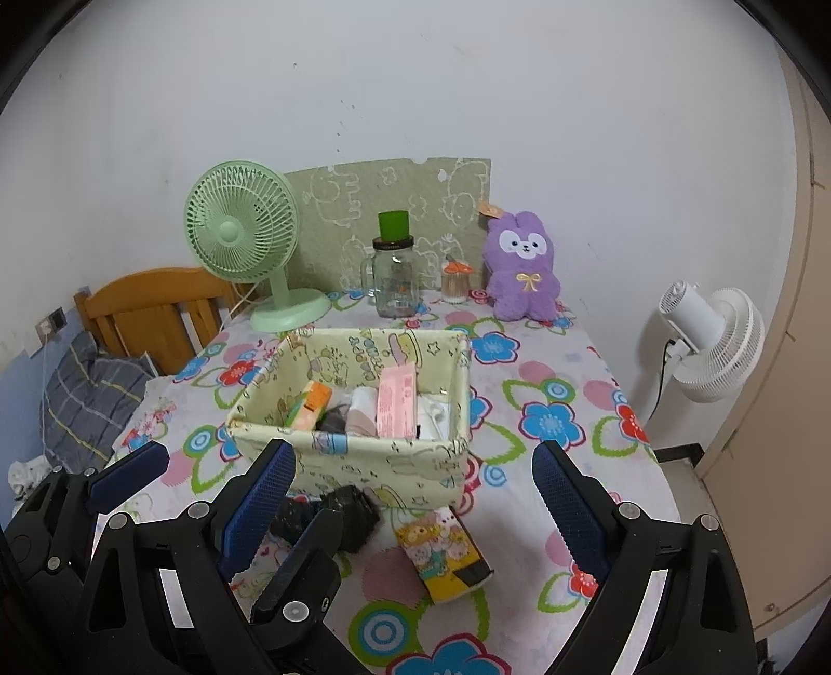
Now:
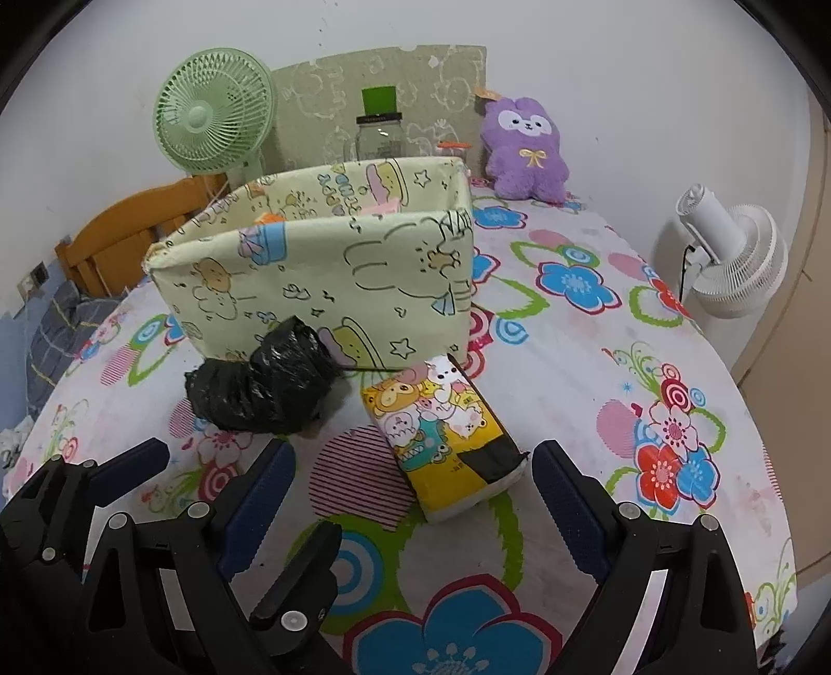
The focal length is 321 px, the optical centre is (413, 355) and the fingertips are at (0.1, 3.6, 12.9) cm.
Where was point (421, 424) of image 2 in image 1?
[432, 554]
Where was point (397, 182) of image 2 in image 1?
[413, 350]
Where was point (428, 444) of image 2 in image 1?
[436, 565]
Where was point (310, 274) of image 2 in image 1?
[362, 463]
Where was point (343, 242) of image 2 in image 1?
[386, 454]
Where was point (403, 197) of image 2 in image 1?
[418, 361]
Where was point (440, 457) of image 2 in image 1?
[443, 573]
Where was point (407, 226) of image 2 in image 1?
[427, 450]
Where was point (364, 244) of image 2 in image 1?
[400, 456]
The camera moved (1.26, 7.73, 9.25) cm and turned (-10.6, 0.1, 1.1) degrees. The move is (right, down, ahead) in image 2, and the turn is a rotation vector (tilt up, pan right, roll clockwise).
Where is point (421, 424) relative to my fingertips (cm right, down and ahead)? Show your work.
In image 1: (432, 554)
Lens distortion: too large to triangulate
Depth ≈ 13.8 cm
Right of the camera = (x - centre x) · depth / focal length = (421 - 413) · 13.8 / 321 = 0.3 cm
Down from the camera = (y - centre y) · depth / focal length = (424 - 355) · 13.8 / 321 = 3.0 cm
From the fingertips = (right, down, depth) - fingertips = (0.3, 3.0, 13.8) - (0.1, 3.6, 12.9) = (0.2, -0.6, 0.9) cm
Would closing now pinch that exact spot? maybe
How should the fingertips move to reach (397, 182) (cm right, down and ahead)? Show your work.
In image 1: (413, 350)
Lens distortion: too large to triangulate
Depth ≈ 24.1 cm
Right of the camera ≈ -1.3 cm
Down from the camera ≈ -14.6 cm
From the fingertips = (right, down, depth) - fingertips = (-1.3, -14.6, 24.1) - (0.1, 3.6, 12.9) = (-1.4, -18.2, 11.2) cm
Would closing now pinch that exact spot? no
